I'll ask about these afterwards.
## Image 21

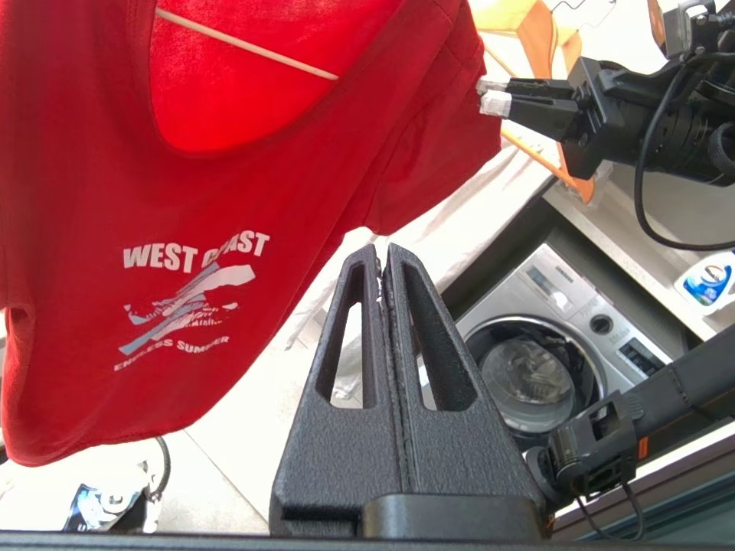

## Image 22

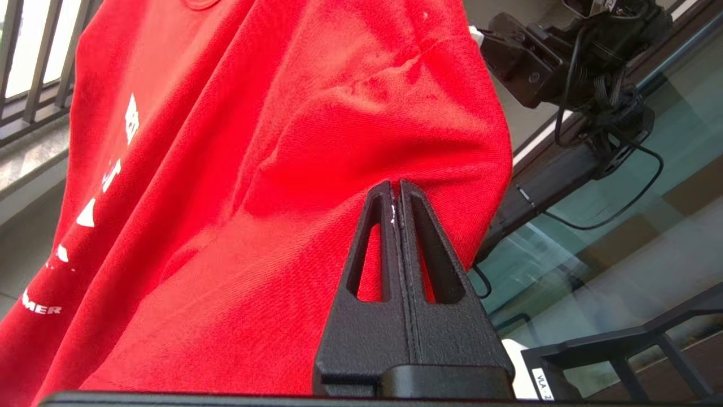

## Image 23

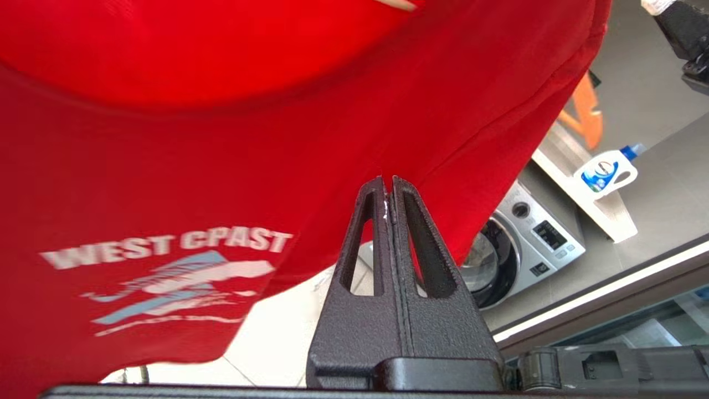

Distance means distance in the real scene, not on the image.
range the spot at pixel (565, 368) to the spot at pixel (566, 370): 0.2 cm.
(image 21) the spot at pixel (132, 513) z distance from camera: 86.1 cm.
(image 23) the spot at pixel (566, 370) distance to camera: 45.2 cm.
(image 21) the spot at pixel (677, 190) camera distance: 173.6 cm.
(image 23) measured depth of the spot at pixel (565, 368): 45.4 cm.
